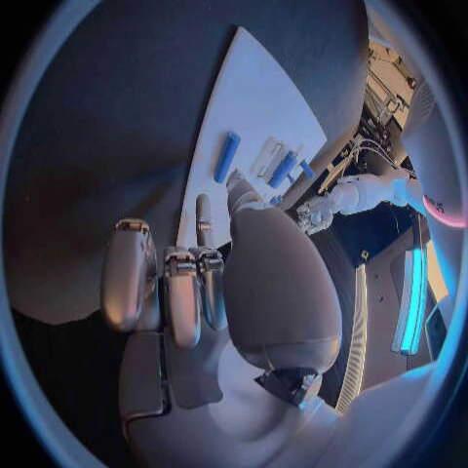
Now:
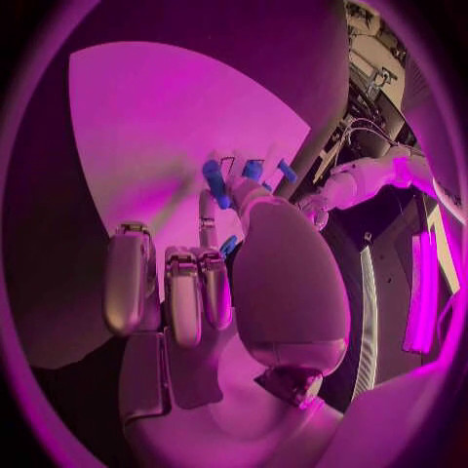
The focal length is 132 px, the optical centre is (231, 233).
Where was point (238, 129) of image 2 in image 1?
[288, 124]
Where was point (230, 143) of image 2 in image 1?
[281, 133]
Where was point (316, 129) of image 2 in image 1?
[332, 139]
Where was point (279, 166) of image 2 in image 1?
[301, 163]
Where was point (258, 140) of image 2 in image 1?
[295, 137]
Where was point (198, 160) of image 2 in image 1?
[263, 136]
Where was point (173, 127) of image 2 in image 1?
[261, 106]
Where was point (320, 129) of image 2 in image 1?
[336, 139]
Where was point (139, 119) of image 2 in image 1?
[250, 91]
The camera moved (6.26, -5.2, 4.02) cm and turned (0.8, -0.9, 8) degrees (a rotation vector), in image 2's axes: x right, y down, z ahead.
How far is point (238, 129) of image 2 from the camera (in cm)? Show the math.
In image 1: (288, 124)
Lens distortion: too large to triangulate
Depth ~ 12.3 cm
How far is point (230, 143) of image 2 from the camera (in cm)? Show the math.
In image 1: (281, 133)
Lens distortion: too large to triangulate
Depth ~ 13.1 cm
